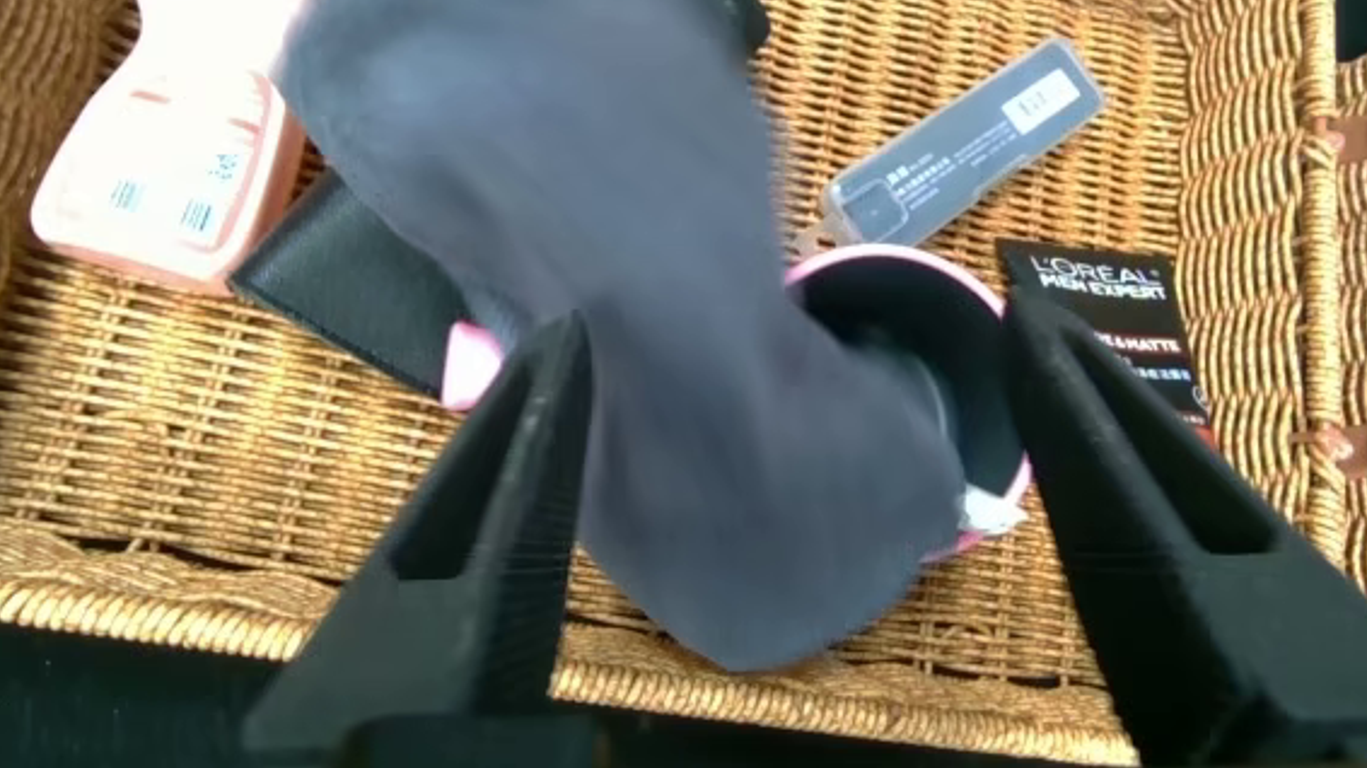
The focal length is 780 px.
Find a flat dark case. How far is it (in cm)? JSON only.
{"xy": [336, 286], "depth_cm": 20.5}
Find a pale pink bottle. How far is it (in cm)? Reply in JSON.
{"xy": [182, 119], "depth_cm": 21.7}
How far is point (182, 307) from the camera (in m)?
0.234
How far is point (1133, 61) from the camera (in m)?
0.329
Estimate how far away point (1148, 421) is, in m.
0.094
